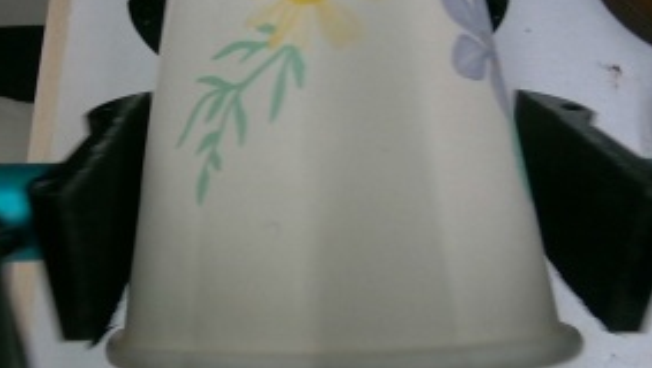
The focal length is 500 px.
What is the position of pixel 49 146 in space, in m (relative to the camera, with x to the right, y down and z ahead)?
(-0.118, -0.016, 0.205)

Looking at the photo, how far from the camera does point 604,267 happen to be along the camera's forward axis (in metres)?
0.075

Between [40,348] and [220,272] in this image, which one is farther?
[40,348]

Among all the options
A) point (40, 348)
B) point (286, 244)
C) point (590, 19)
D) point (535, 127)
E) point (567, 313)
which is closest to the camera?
point (286, 244)

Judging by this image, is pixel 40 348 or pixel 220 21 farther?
pixel 40 348

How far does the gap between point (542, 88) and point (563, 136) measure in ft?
0.564

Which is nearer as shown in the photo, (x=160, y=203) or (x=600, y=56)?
(x=160, y=203)

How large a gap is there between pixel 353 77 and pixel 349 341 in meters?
0.028

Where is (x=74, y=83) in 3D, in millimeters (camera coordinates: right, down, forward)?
(-113, -45, 215)

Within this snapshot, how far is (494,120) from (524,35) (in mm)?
205

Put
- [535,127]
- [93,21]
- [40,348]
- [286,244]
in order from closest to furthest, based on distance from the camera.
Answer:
1. [286,244]
2. [535,127]
3. [40,348]
4. [93,21]

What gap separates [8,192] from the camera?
64 millimetres

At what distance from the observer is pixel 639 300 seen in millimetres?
74

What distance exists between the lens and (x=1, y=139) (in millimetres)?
367

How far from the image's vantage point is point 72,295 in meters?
0.065

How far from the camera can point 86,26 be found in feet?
0.738

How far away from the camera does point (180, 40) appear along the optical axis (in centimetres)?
6.4

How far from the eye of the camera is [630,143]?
0.228m

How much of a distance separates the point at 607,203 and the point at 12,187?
81 millimetres

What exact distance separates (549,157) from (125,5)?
21.5 centimetres

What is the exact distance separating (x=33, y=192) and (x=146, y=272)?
1.7cm

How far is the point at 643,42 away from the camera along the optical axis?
24.7 centimetres

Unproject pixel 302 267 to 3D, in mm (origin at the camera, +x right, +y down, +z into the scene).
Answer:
(-2, 9, 52)
